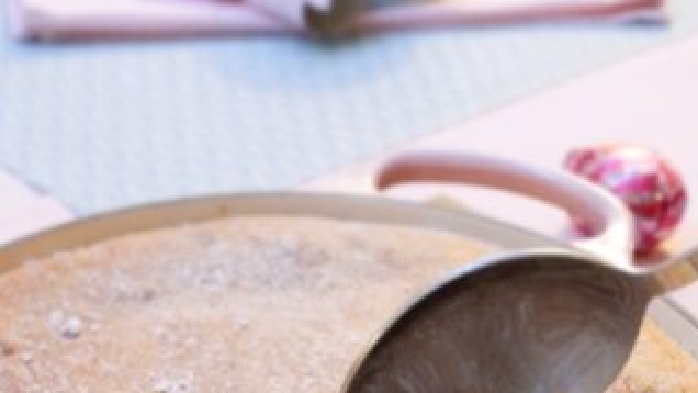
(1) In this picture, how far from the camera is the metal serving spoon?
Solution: 0.621 metres
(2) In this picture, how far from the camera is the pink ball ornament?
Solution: 0.742 metres
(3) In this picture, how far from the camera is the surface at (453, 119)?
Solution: 0.837 metres
